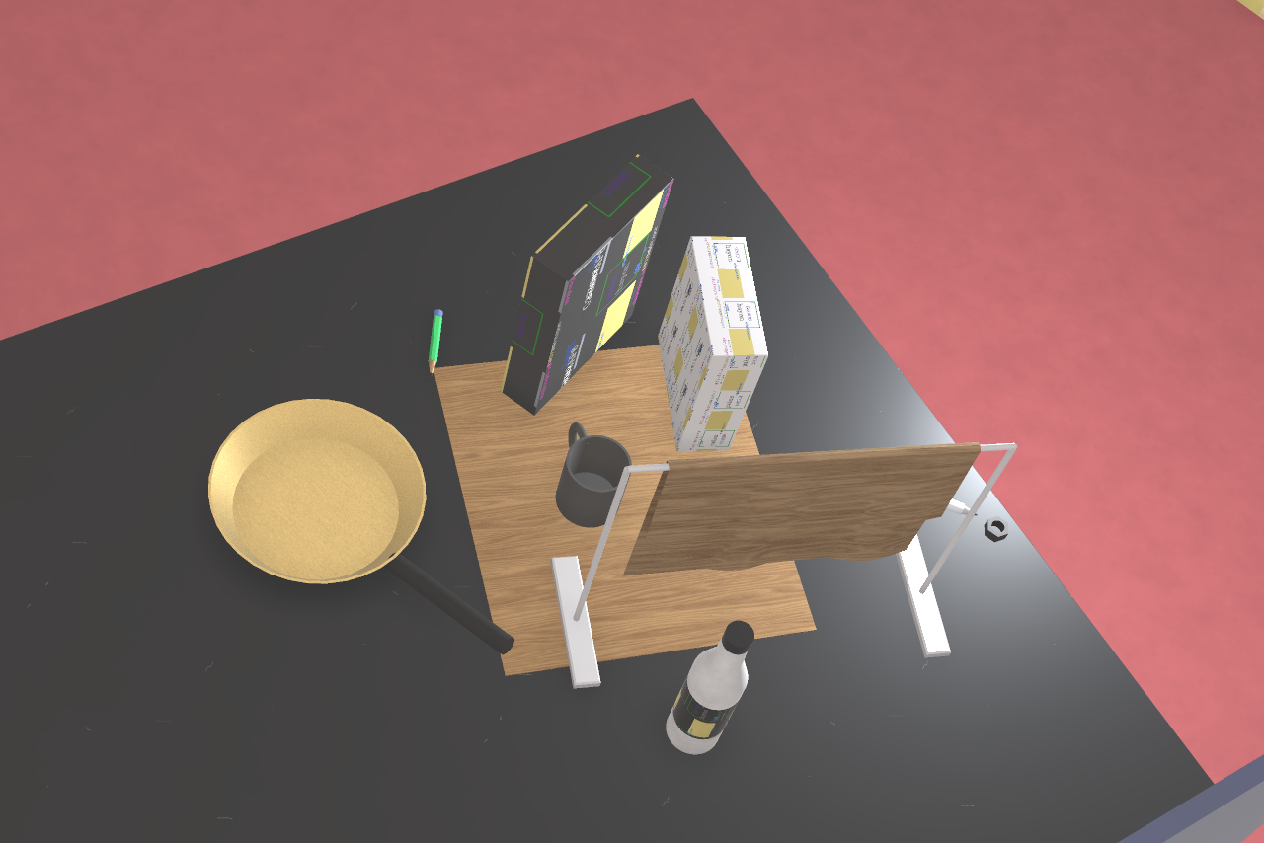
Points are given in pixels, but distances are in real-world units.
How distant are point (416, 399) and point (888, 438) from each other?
0.58 meters

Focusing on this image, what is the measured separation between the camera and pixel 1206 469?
11.965 feet

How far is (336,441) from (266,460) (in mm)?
84

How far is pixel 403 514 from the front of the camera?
7.438 ft

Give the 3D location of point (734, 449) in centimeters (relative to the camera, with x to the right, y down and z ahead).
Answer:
(12.3, 3.4, 241.2)

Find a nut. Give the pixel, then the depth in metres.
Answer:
(999, 525), 2.417 metres

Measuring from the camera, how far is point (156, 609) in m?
2.16

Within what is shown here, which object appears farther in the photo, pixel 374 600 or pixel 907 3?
pixel 907 3

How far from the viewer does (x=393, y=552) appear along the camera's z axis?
221.2 cm

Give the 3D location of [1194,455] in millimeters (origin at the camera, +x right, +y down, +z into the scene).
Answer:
(1027, 62, 3659)

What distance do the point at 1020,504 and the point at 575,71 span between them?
1206mm

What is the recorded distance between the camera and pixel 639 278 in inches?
95.09

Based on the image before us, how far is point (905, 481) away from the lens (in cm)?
208.1

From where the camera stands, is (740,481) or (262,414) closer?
(740,481)

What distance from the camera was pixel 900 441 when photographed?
246.6 centimetres

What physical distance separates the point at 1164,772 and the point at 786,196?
177.8 centimetres

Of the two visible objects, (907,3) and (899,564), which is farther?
(907,3)

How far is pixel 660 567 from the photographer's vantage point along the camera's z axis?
2.18m
